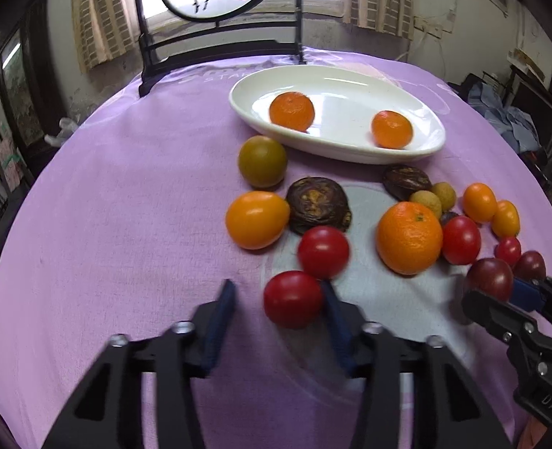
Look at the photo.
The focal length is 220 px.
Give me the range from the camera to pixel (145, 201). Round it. 17 centimeters
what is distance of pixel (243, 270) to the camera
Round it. 13 centimeters
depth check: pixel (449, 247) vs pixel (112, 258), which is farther pixel (112, 258)
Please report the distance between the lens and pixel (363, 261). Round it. 14 centimeters
